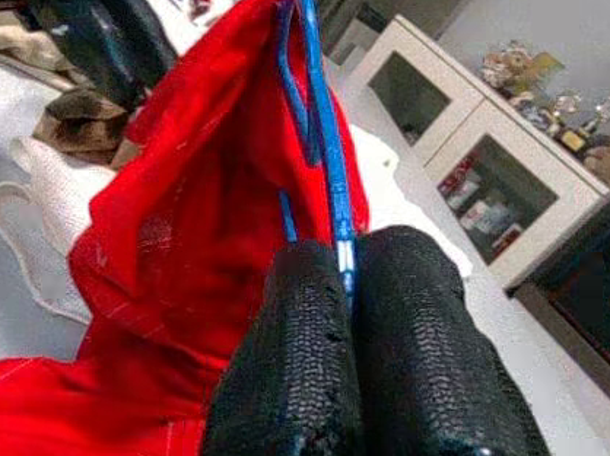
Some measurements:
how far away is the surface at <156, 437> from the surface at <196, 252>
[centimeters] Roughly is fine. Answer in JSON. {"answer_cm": 8}
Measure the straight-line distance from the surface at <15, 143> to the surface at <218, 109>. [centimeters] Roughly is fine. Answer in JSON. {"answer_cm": 24}
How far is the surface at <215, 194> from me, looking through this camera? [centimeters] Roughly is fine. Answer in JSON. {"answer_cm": 22}
